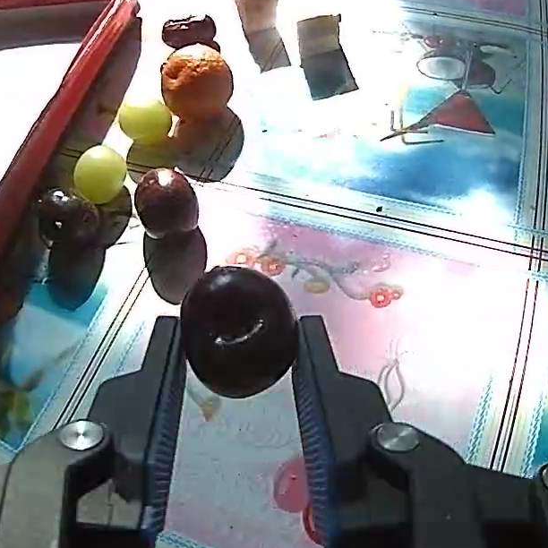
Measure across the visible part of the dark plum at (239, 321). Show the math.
Real size ≈ 2.9 cm
Edges: (239, 266), (239, 398)
Apparent size = 398 - 266 = 132 px
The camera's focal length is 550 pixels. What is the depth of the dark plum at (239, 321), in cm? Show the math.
Distance = focal length · real size / apparent size = 550 · 2.9 / 132 = 12.1 cm
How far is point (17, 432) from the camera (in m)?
0.183
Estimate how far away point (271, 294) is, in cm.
11.6
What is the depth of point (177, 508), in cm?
15.8
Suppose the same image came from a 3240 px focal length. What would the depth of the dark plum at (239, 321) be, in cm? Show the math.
Distance = focal length · real size / apparent size = 3240 · 2.9 / 132 = 71.2 cm
